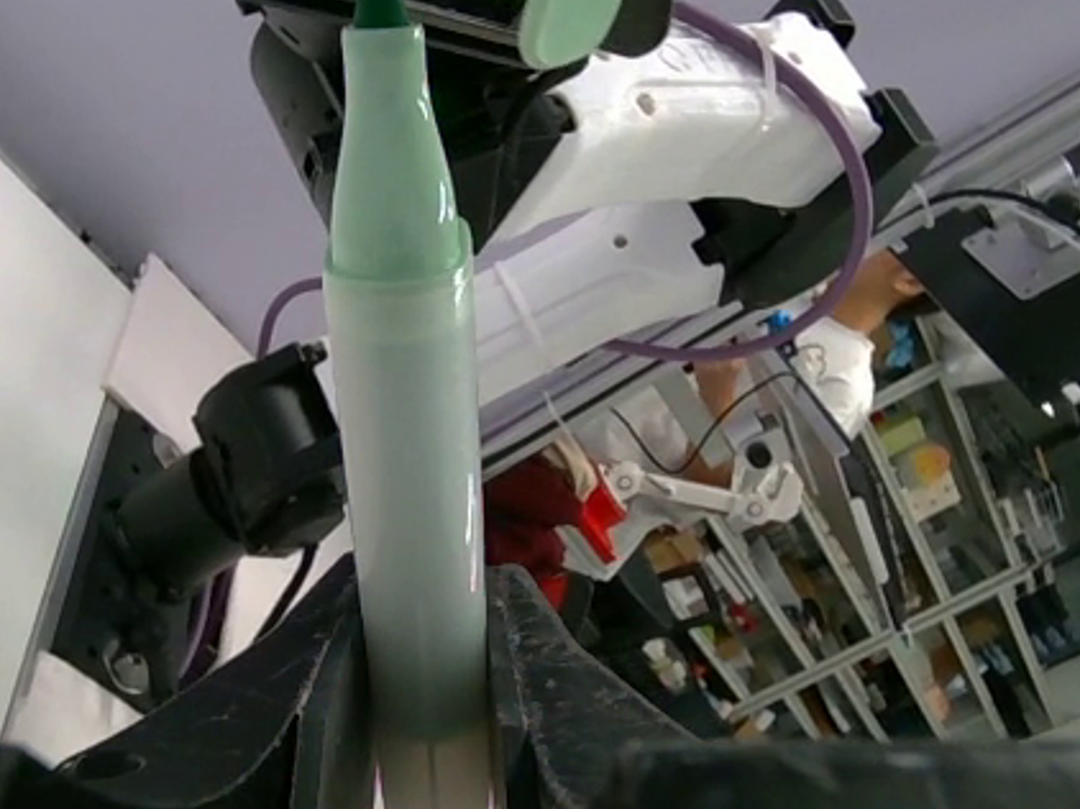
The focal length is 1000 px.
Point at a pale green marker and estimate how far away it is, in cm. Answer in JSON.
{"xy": [400, 241], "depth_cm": 9.0}
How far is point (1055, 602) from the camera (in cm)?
463.1
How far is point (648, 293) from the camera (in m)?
0.461
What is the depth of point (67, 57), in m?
0.657
